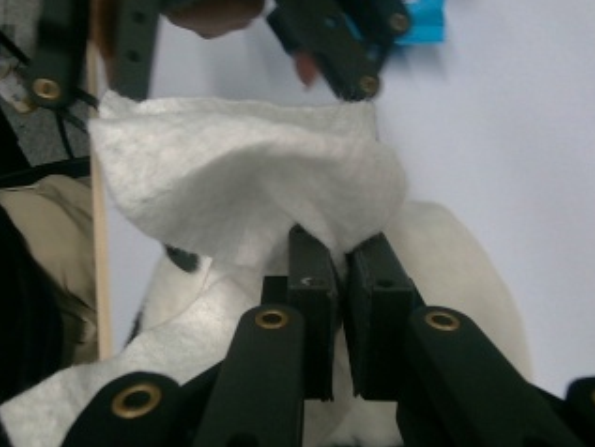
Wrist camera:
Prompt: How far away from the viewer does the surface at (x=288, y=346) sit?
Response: 64 mm

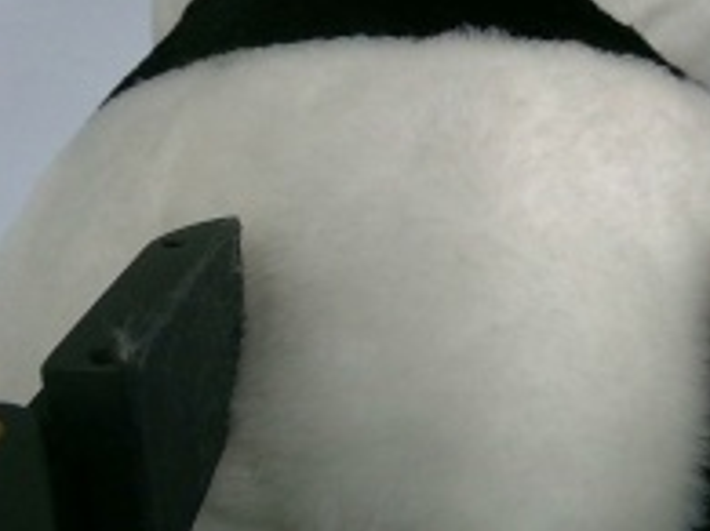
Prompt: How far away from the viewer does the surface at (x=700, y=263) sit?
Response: 113 mm

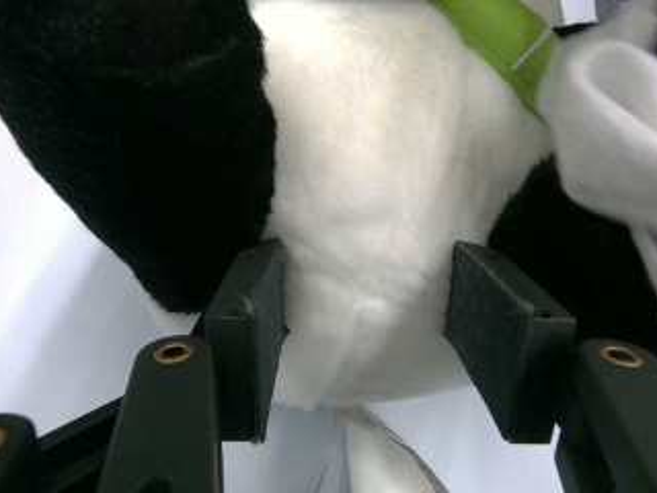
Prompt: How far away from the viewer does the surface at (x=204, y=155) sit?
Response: 94 mm

